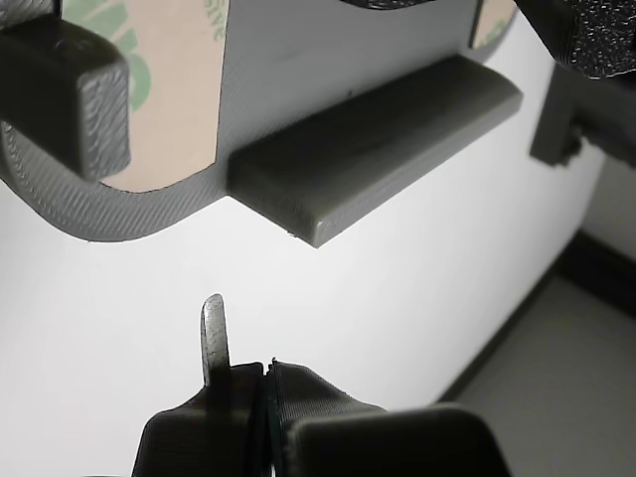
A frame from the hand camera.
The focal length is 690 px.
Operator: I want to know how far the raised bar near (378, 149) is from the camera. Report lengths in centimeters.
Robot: 13.2 centimeters
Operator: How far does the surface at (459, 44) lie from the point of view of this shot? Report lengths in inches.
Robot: 6.9 inches
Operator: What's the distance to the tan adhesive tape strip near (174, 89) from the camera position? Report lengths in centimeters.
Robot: 9.9 centimeters
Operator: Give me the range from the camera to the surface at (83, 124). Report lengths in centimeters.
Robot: 6.3 centimeters
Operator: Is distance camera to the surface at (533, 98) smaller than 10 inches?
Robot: No
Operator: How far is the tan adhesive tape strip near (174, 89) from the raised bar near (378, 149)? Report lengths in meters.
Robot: 0.047 meters
